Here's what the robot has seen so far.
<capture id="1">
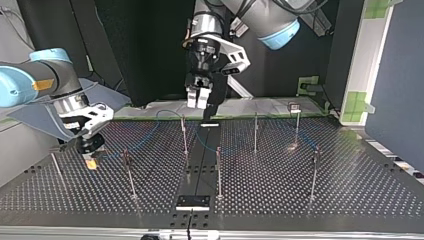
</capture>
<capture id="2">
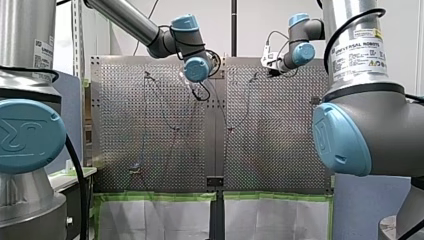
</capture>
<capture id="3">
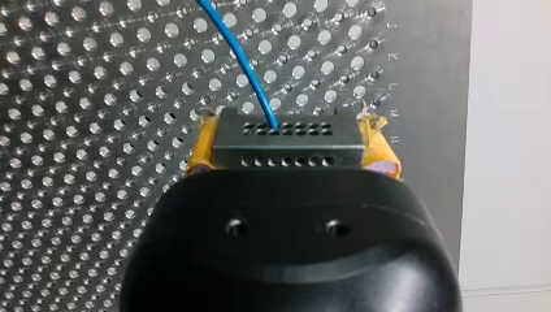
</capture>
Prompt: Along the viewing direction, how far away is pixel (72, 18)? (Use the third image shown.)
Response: 26.6 cm

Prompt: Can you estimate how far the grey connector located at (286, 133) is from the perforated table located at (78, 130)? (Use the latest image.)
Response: 23.7 cm

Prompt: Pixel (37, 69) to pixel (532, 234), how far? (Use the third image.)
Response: 126.1 cm

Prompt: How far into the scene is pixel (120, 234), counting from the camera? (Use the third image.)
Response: 35.2 cm

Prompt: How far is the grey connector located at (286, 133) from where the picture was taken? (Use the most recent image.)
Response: 12.8 cm

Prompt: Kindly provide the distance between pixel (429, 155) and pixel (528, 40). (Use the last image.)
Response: 54.3 cm

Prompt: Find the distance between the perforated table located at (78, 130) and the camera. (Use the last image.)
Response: 30.5 cm

